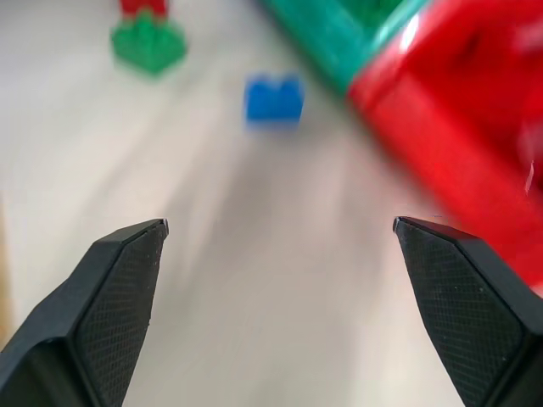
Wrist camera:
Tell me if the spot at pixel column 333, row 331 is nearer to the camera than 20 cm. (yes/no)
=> Yes.
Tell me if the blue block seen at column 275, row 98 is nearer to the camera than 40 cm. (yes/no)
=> Yes.
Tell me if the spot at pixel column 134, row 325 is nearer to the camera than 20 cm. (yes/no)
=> Yes.
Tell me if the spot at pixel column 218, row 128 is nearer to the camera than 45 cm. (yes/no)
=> Yes.
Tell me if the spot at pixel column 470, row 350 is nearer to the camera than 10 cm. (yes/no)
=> Yes.
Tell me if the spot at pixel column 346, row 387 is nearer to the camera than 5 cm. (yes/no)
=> No.
